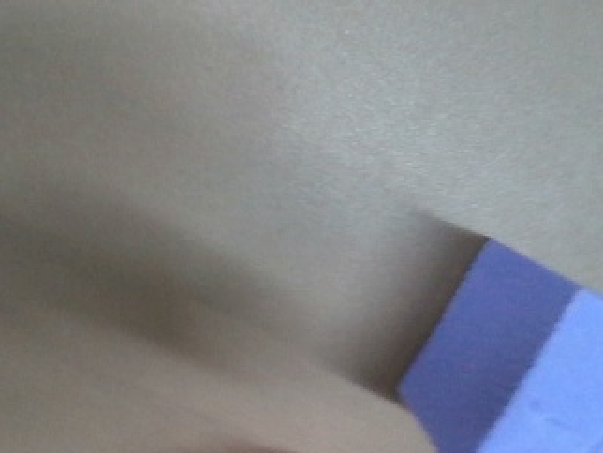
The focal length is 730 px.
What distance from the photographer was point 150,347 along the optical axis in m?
0.23

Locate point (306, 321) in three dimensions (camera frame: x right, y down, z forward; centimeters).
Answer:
(0.1, 3.0, 23.4)

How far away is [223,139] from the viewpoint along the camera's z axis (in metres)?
0.22

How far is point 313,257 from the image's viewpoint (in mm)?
230

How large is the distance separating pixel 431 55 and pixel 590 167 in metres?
0.06

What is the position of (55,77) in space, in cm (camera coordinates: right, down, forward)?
(-7.2, -4.3, 20.6)

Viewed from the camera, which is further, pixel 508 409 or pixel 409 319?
pixel 409 319

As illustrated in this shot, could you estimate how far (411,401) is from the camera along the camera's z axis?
0.759 feet

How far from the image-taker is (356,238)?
231mm

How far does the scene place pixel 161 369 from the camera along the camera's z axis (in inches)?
9.06

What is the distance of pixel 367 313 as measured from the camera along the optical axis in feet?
0.78

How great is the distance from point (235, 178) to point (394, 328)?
72 mm

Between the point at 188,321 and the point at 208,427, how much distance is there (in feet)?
0.12

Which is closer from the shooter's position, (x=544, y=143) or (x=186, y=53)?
(x=186, y=53)

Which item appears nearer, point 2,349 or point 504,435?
point 504,435

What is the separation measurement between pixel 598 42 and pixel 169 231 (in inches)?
5.61

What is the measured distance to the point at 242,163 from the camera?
0.722 feet

